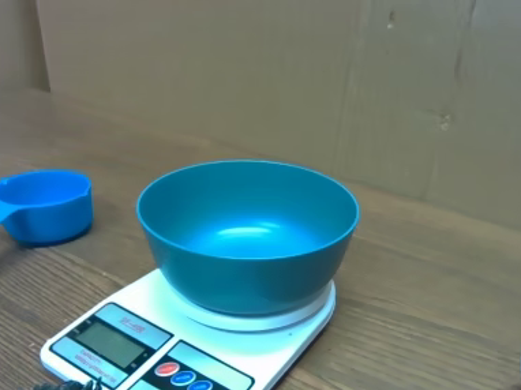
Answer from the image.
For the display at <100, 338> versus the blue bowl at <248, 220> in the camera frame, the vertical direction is down.
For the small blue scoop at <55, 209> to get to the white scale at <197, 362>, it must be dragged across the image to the right.
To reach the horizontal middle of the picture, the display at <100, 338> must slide right.
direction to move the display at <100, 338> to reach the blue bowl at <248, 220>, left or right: right
